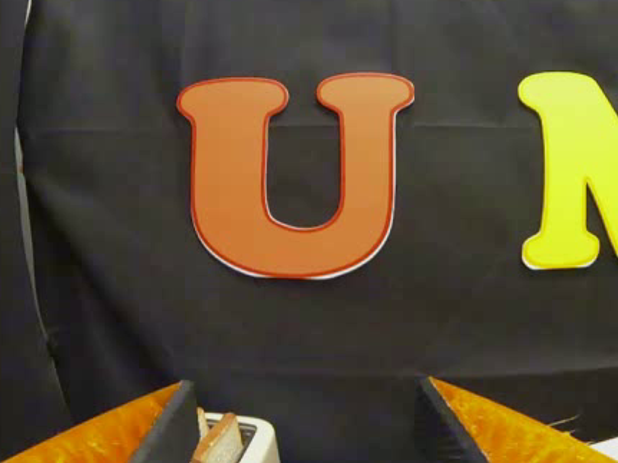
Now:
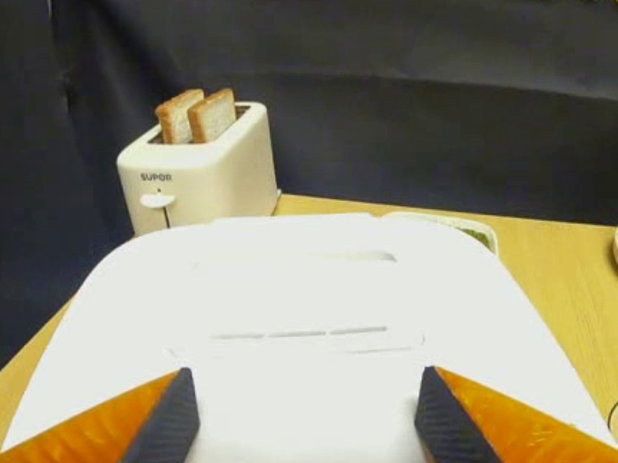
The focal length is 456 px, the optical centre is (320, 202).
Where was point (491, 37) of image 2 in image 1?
[518, 321]
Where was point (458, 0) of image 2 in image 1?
[485, 286]
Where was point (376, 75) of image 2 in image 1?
[393, 373]
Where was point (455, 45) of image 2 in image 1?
[480, 336]
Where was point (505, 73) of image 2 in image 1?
[533, 359]
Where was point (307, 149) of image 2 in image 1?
[316, 447]
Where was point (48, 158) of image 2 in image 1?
[34, 420]
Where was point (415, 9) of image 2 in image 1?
[437, 300]
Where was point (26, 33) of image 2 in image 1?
[5, 289]
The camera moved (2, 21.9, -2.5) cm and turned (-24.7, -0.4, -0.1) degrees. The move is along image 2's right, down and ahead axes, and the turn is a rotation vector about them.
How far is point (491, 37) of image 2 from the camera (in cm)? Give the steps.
In image 1: (518, 321)
Lens distortion: too large to triangulate
Depth by eye ≈ 61.6 cm
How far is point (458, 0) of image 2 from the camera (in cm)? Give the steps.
In image 1: (485, 286)
Lens distortion: too large to triangulate
Depth by eye ≈ 60.0 cm
